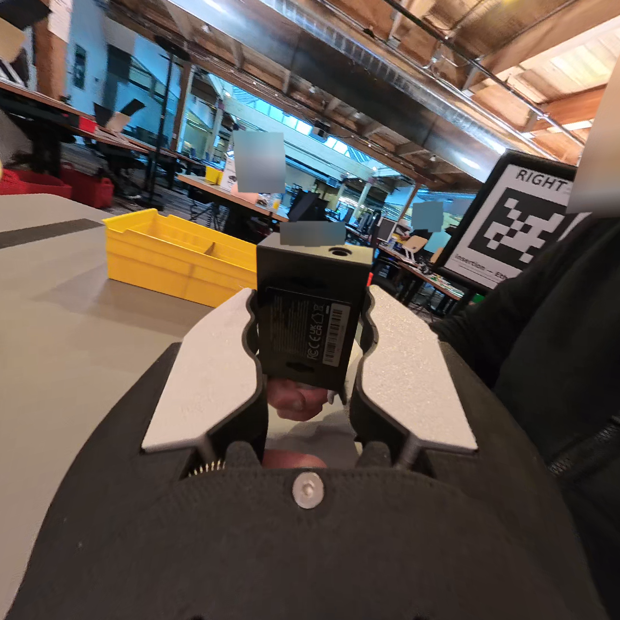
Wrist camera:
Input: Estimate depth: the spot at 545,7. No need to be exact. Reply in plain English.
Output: Roughly 100 inches.
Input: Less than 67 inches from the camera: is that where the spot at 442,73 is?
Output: No
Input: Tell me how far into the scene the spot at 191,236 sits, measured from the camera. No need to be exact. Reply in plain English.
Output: Somewhere near 25 inches.
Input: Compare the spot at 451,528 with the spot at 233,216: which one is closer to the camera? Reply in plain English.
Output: The spot at 451,528 is the nearer one.
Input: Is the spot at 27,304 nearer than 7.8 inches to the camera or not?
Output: No
